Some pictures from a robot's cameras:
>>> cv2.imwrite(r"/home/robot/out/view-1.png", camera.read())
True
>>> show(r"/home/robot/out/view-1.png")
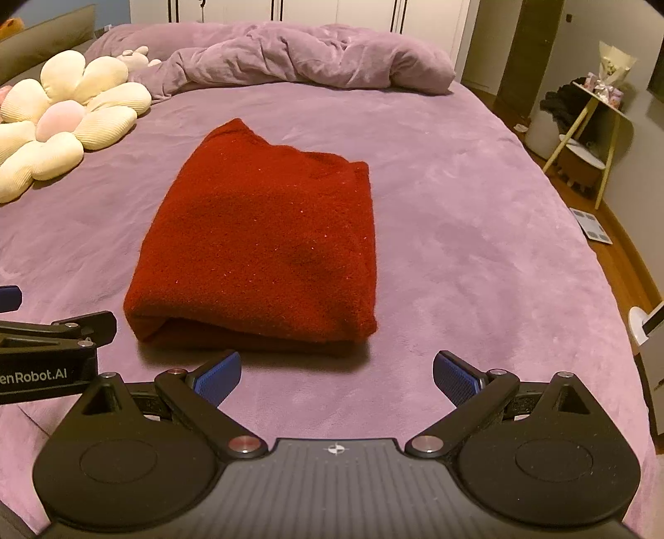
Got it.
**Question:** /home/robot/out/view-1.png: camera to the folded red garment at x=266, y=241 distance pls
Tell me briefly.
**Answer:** Close to 0.238 metres.

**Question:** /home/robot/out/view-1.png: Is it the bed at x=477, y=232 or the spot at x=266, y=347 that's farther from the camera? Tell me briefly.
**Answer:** That's the bed at x=477, y=232.

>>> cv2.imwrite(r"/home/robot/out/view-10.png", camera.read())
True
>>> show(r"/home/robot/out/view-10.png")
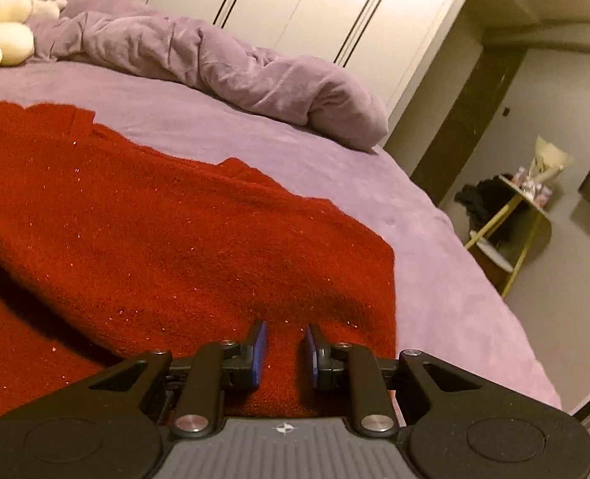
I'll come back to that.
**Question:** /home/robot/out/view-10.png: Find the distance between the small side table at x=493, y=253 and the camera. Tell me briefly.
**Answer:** The camera is 1.663 metres from the small side table at x=493, y=253.

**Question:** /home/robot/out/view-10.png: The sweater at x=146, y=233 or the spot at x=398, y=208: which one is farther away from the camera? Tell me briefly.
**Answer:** The spot at x=398, y=208, it's more distant.

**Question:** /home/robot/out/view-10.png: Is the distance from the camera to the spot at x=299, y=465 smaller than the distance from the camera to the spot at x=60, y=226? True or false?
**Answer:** True

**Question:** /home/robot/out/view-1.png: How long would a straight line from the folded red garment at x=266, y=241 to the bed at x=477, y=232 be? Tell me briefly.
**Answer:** That's roughly 0.284 metres.

